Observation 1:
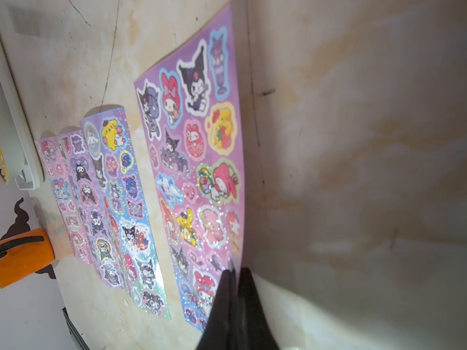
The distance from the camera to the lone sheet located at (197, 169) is 10.3 cm.
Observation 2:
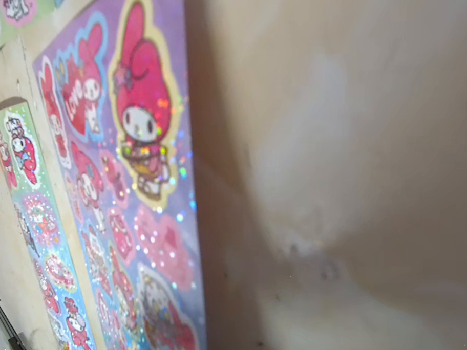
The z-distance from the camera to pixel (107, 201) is 9.1 cm.
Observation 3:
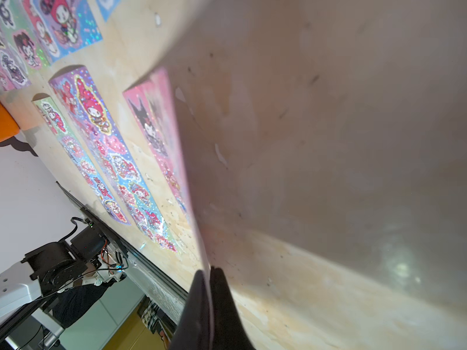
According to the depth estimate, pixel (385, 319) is 8.5 cm from the camera.
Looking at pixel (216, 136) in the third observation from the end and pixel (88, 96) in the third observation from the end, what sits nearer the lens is pixel (216, 136) in the third observation from the end.
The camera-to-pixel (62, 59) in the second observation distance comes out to 9.0 cm.
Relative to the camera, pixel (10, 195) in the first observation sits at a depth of 49.6 cm.
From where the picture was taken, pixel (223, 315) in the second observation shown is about 7.7 cm away.
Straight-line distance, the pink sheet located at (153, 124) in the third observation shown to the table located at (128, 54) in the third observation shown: 3.0 cm.
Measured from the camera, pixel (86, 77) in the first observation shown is 16.0 cm away.
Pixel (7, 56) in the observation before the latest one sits 12.6 cm from the camera.
